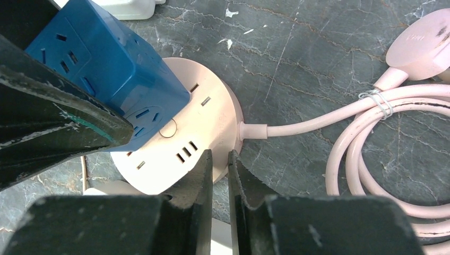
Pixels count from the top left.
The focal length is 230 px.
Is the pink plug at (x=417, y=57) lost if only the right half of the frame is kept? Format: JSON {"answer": "no"}
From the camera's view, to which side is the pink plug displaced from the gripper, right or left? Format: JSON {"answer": "right"}
